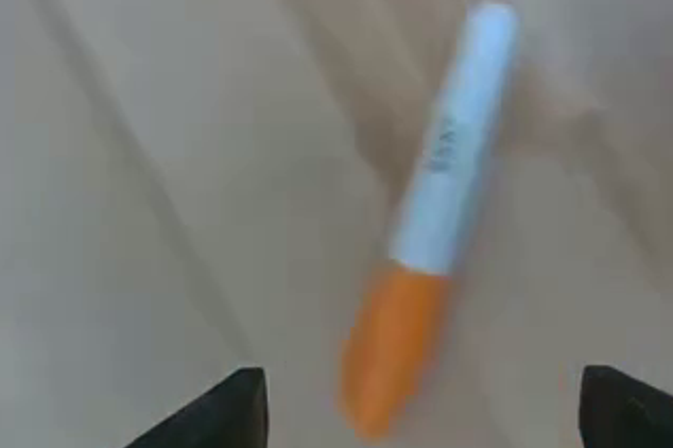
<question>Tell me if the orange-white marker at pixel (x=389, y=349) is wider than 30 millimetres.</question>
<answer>No.</answer>
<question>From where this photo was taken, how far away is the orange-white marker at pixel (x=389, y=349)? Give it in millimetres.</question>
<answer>142 millimetres.</answer>
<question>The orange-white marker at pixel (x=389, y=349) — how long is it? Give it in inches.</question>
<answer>3.5 inches.</answer>
